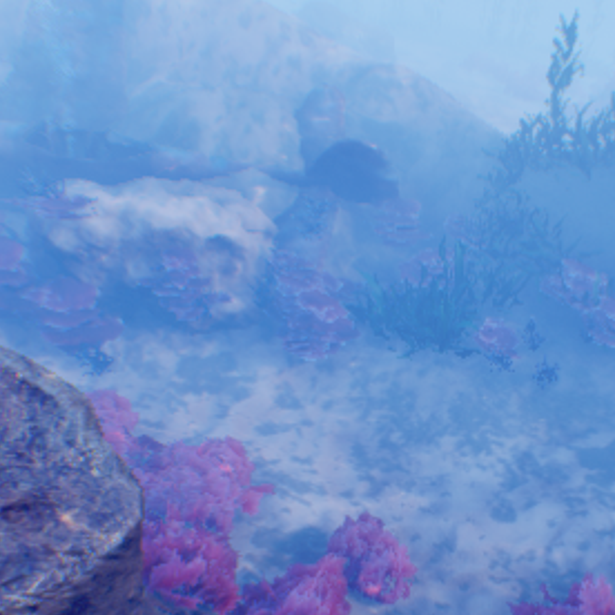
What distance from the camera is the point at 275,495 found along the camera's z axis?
1057cm

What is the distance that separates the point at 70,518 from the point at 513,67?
4511 centimetres

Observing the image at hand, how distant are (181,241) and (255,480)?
5.45 meters

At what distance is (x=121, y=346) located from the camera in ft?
47.6

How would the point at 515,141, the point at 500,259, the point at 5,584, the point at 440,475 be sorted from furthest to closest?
the point at 515,141 > the point at 500,259 > the point at 440,475 > the point at 5,584

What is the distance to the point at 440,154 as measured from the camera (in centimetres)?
1816

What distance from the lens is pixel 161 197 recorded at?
1532 centimetres

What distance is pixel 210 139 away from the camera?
16993 millimetres

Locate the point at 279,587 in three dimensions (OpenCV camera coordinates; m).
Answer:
(-0.30, 3.09, 7.66)

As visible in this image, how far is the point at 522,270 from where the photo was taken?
1468cm

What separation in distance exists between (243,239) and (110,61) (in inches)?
281

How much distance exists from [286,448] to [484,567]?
4.41 meters

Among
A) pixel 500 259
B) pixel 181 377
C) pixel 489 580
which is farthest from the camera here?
pixel 500 259

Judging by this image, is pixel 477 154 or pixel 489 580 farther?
pixel 477 154

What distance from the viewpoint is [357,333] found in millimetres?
14406

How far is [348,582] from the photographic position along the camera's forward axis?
853 cm

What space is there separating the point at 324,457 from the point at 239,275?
4.71 meters

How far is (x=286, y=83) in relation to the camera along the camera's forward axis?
69.6 ft

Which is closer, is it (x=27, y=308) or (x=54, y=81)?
(x=27, y=308)

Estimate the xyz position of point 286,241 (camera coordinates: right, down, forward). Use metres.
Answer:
(-0.29, -1.25, 16.01)

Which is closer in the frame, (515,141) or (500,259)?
(500,259)

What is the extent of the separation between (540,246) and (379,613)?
1014cm

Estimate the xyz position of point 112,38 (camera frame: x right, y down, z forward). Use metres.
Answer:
(-4.31, -6.11, 20.05)
